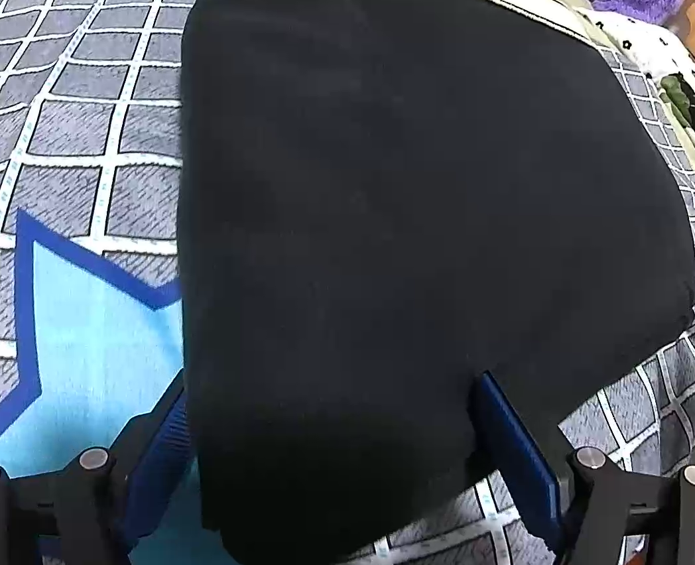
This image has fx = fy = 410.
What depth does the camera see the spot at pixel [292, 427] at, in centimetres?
The depth is 9.1 centimetres.

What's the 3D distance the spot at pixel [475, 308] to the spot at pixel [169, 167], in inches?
4.9 inches or so.

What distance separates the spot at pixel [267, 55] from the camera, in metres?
The spot at pixel [267, 55] sits about 0.128 metres away.

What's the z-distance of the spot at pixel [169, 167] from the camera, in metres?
Roughly 0.146 metres.

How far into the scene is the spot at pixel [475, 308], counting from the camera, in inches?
Estimated at 4.9 inches.

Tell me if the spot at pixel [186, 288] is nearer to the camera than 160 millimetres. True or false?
true

